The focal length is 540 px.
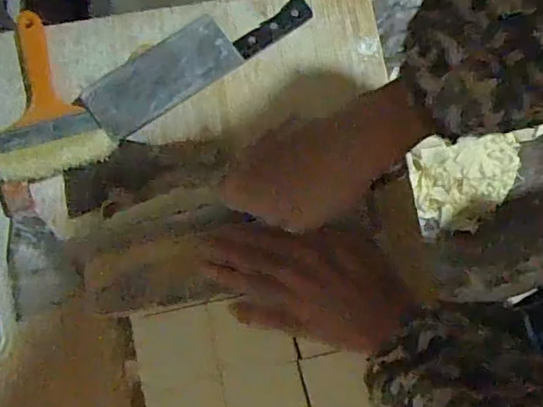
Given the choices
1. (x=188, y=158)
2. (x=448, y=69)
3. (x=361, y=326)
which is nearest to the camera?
(x=448, y=69)

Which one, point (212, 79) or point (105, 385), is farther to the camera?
point (212, 79)

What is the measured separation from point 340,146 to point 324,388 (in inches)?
10.06

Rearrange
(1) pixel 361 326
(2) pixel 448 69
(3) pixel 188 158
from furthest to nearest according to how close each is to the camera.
(3) pixel 188 158 → (1) pixel 361 326 → (2) pixel 448 69

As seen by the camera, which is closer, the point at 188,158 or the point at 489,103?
the point at 489,103

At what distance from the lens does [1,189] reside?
0.567 metres

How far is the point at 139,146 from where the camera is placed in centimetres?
57.5

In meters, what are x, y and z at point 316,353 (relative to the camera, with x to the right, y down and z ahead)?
(0.041, 0.138, 0.495)

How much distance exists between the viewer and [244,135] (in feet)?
1.945

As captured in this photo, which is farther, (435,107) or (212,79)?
(212,79)

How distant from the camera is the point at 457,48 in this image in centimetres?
32.8

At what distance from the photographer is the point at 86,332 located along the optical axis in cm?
54.1

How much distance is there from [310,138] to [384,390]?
0.289 m

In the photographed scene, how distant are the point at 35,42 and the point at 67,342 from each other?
0.345m

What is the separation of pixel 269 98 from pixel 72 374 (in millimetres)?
358

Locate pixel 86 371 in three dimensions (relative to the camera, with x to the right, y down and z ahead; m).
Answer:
(-0.186, 0.169, 0.536)

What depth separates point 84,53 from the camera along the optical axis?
2.033 ft

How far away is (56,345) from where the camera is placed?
0.541 metres

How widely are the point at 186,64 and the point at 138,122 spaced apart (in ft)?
0.276

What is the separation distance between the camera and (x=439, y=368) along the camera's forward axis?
38.5 centimetres

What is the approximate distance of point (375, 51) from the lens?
2.014 feet

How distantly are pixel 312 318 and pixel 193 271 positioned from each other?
12.0 centimetres

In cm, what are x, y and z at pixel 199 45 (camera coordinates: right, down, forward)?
(-8.0, -17.6, 59.9)
